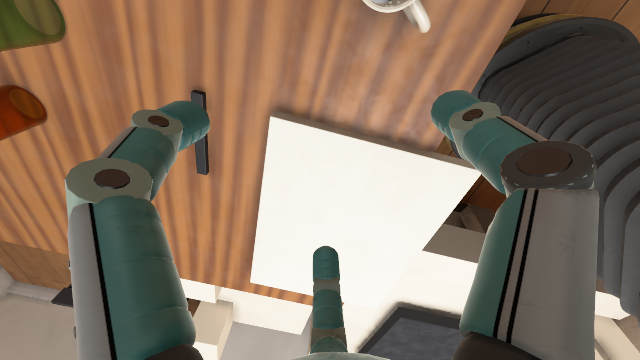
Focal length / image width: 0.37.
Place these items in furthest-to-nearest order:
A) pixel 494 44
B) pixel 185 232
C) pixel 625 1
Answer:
pixel 625 1 → pixel 185 232 → pixel 494 44

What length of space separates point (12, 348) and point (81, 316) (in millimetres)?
3606

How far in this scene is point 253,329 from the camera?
1.635m

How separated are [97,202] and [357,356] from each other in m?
0.066

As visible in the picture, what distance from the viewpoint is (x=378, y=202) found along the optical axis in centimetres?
43.2

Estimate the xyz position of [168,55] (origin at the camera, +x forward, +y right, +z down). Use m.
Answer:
(0.343, -0.208, -0.171)

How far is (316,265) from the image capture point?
6.47 inches

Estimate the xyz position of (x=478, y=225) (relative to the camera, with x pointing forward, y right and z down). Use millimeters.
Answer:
(843, 536, 154)

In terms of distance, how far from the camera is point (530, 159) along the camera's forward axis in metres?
0.064

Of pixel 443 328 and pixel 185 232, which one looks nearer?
pixel 185 232

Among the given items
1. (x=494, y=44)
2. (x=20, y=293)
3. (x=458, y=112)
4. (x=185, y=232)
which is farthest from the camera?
(x=20, y=293)

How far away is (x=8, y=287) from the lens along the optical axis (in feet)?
7.885

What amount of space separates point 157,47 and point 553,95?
795mm

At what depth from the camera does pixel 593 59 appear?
0.593 m

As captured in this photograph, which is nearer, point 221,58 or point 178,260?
point 221,58

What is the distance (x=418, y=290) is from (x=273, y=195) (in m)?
0.694

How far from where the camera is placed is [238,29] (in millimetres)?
317

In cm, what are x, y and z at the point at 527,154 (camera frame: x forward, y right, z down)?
(6.6, 5.5, -0.7)

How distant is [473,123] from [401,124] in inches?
11.74

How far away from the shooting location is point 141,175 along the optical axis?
2.76 inches

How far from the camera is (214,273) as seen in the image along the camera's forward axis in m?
0.658

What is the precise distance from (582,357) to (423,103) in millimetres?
354
